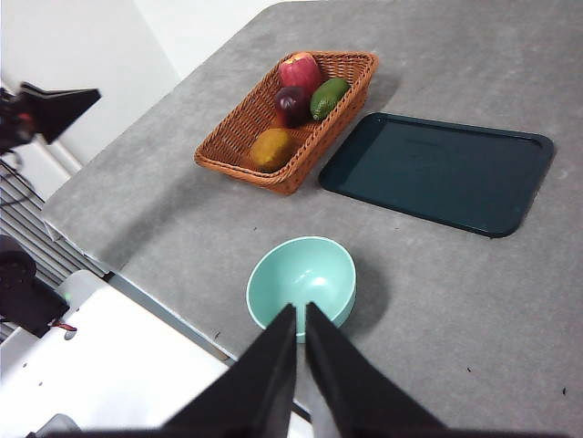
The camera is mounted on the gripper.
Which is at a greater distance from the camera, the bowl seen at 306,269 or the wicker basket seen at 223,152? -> The wicker basket.
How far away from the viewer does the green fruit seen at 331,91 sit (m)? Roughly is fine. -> 0.63 m.
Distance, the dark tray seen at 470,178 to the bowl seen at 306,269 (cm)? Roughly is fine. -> 23 cm.
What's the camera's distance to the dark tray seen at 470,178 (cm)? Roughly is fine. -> 51 cm.
